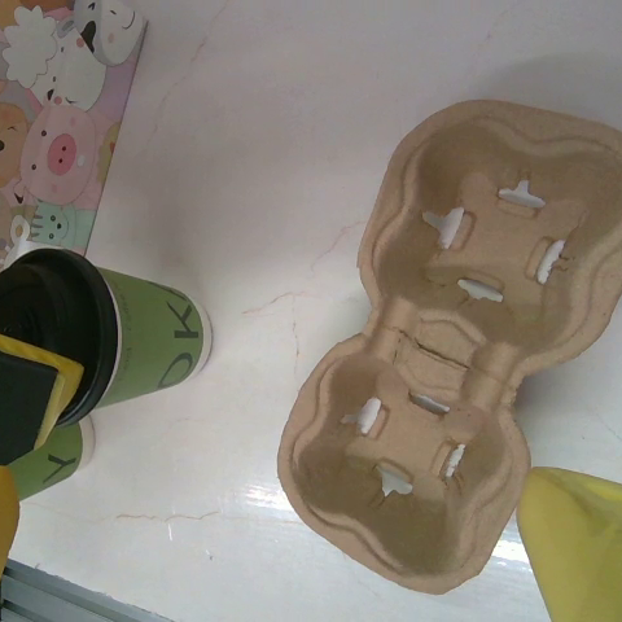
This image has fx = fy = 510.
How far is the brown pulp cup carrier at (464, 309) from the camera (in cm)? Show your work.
True size ≈ 21.2 cm
Opposite edges: (341, 549), (566, 114)
Size in pixels = sqrt((566 - 341)^2 + (549 - 114)^2) = 490 px
Depth = focal length * true size / size in pixels = 510 * 21.2 / 490 = 22.1 cm
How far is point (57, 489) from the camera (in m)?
0.415
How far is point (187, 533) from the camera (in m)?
0.347
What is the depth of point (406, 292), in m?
0.243
